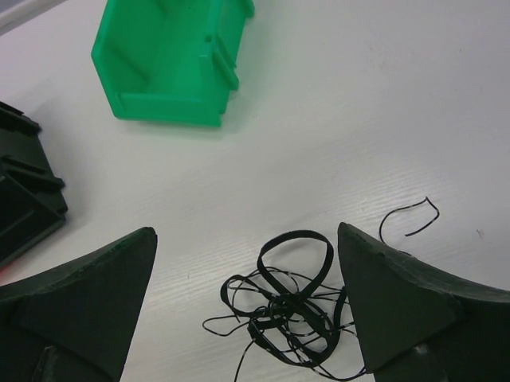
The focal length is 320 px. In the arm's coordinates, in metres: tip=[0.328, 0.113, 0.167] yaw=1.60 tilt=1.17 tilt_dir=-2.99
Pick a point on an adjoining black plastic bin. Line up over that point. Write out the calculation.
Adjoining black plastic bin: pixel (33, 203)
Where the gripper would land: (295, 257)
Gap right in the picture ≈ -0.245 m
Gap up in the picture ≈ 0.054 m
Picture right, in the arm's axes = (cos(yaw), sin(yaw)) = (cos(1.60), sin(1.60)) = (-0.029, 1.000)
Picture up, in the arm's axes = (-sin(yaw), cos(yaw)) = (-1.000, -0.029)
Move = gap right × picture right + gap up × picture up = -0.245 × (-0.029, 1.000) + 0.054 × (-1.000, -0.029) = (-0.047, -0.247) m
Goal = tip + move = (0.328, 0.113) + (-0.047, -0.247) = (0.281, -0.134) m
Length of the move = √((-0.047)² + (-0.247)²) = 0.251 m
Already lined up (within 0.02 m)? 0.251 ≥ 0.02, so no
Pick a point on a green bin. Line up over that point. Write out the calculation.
Green bin: pixel (165, 53)
Where the gripper would land: (295, 257)
Gap right in the picture ≈ -0.136 m
Gap up in the picture ≈ 0.232 m
Picture right, in the arm's axes = (cos(yaw), sin(yaw)) = (cos(1.60), sin(1.60)) = (-0.029, 1.000)
Picture up, in the arm's axes = (-sin(yaw), cos(yaw)) = (-1.000, -0.029)
Move = gap right × picture right + gap up × picture up = -0.136 × (-0.029, 1.000) + 0.232 × (-1.000, -0.029) = (-0.228, -0.143) m
Goal = tip + move = (0.328, 0.113) + (-0.228, -0.143) = (0.100, -0.030) m
Length of the move = √((-0.228)² + (-0.143)²) = 0.269 m
Already lined up (within 0.02 m)? 0.269 ≥ 0.02, so no
